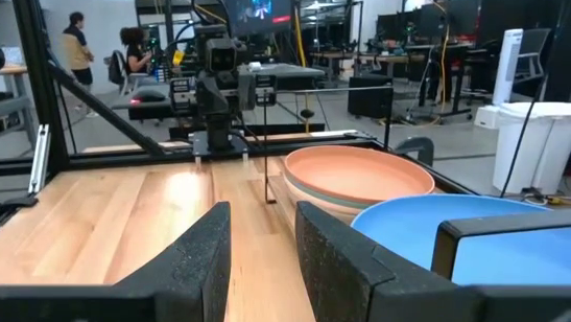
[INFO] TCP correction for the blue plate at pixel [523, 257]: right: 23 cm / down: 12 cm
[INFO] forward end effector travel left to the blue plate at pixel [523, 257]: 14 cm
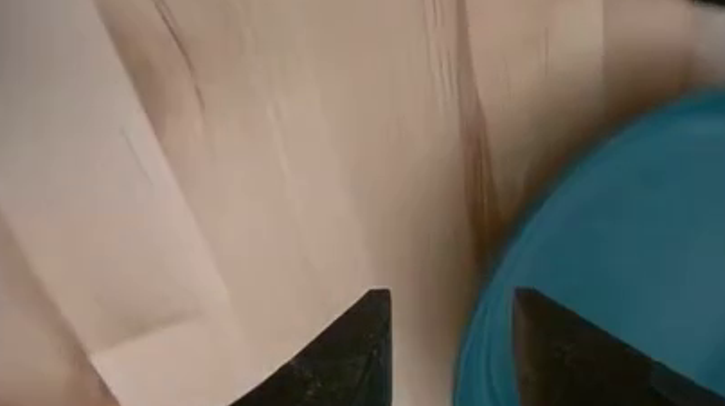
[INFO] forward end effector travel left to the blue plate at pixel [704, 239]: 12 cm
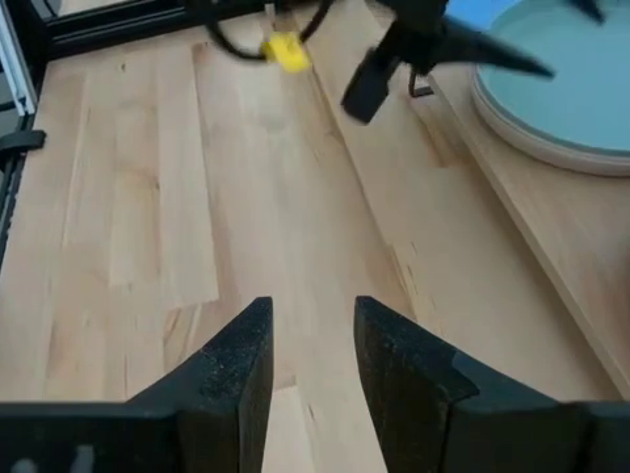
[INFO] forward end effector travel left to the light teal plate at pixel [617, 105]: 22 cm
